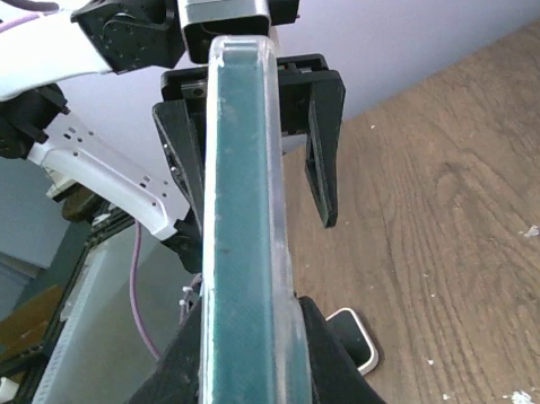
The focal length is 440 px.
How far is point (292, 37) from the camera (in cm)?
75.4
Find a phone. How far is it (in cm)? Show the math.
Position in the image: (345, 323)
Opposite edges: (336, 311), (374, 367)
Size in pixels = √((374 - 336)² + (367 - 311)²) = 68 px
Actual size ≈ 7.5 cm
Depth = focal length · actual size / size in pixels = 440 · 7.5 / 68 = 48.5 cm
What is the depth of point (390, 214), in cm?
56.3
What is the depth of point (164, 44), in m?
0.321
